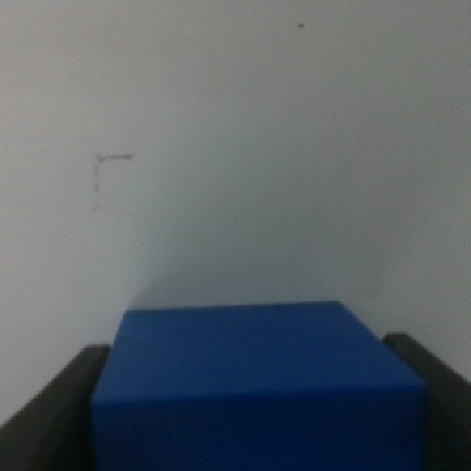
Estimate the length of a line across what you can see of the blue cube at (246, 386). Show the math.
Physical size ≈ 5.4 cm
Edges: (97, 386), (423, 386)
Apparent size = 423 - 97 = 326 px
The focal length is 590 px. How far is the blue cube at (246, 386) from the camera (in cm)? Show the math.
Distance = focal length × physical size / apparent size = 590 × 5.4 / 326 = 9.8 cm
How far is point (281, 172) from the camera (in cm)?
14.9
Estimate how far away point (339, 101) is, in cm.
14.9
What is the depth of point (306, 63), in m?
0.147
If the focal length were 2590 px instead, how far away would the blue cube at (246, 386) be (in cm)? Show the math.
Distance = focal length × physical size / apparent size = 2590 × 5.4 / 326 = 42.9 cm
